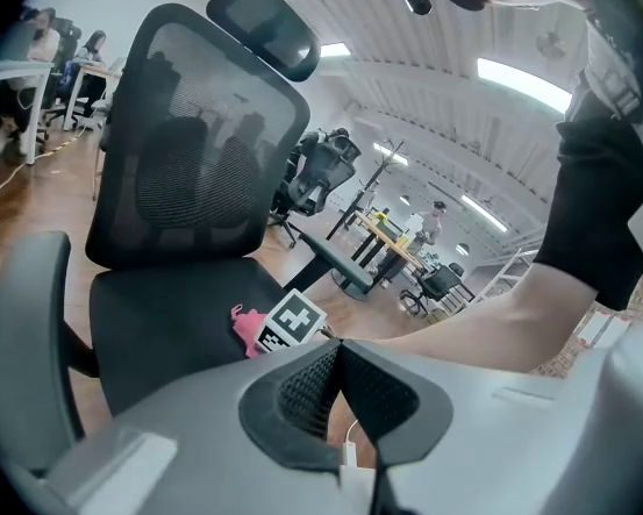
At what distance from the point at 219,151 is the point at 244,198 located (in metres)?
0.132

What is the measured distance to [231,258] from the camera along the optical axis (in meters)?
0.516

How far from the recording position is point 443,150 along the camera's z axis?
8.004ft

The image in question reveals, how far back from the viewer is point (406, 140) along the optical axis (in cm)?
295.4

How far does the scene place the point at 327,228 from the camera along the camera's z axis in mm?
3070

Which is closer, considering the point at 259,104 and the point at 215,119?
the point at 215,119

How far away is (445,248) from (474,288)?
1278 mm

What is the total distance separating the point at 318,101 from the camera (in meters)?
3.005

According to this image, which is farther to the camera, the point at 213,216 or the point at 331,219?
the point at 331,219

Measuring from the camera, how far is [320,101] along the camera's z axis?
9.935 ft

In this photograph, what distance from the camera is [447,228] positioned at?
393.3 cm

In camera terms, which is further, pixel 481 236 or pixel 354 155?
pixel 481 236

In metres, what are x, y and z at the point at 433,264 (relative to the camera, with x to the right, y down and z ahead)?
(2.121, 0.134, 2.968)

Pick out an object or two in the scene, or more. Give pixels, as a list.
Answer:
- chair seat (173, 324)

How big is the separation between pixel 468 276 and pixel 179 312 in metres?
5.390

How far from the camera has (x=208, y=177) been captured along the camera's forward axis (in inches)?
13.31

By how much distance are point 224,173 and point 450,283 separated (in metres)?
3.241

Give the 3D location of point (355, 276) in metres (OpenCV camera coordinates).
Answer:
(0.080, 0.045, 0.413)
